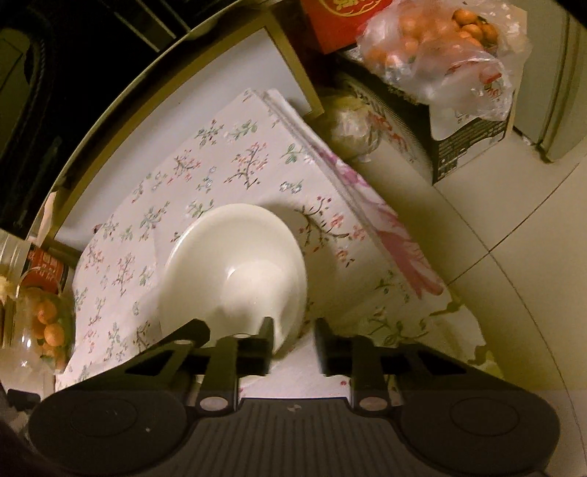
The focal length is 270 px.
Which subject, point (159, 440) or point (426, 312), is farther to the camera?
point (426, 312)

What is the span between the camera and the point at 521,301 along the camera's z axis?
338mm

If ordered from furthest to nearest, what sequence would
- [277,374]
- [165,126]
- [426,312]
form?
[165,126] → [277,374] → [426,312]

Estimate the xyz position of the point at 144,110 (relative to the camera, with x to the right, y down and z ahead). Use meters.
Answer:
(-0.187, -0.181, 0.261)

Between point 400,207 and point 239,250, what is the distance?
1.317ft

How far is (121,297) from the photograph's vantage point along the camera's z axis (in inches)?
10.30

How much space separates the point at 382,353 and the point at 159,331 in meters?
0.21

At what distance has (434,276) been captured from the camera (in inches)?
6.08

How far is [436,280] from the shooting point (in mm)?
153

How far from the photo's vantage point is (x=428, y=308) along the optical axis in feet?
0.46

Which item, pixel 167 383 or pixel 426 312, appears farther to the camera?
pixel 426 312

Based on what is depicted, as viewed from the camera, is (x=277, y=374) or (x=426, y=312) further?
(x=277, y=374)

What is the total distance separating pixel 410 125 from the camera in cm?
38.0

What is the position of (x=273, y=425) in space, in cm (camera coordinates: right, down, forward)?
(-0.5, 3.5, 4.8)

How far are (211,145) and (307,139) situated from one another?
122 mm

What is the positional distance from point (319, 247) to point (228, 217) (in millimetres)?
62

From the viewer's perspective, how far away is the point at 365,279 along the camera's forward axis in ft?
0.52

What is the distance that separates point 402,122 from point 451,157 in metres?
0.11

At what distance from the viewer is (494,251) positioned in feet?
1.26

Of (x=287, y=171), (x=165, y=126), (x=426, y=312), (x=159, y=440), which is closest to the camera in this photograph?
(x=159, y=440)

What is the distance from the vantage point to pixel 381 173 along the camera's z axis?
524 mm

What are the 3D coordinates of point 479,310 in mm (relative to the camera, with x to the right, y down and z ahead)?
(305, 88, 371)

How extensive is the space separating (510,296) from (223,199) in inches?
18.08
